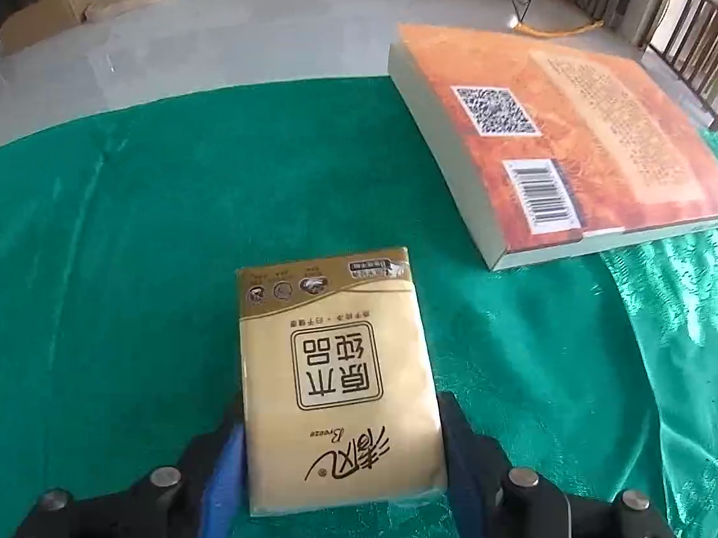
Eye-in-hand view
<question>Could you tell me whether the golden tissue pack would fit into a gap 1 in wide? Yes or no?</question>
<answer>no</answer>
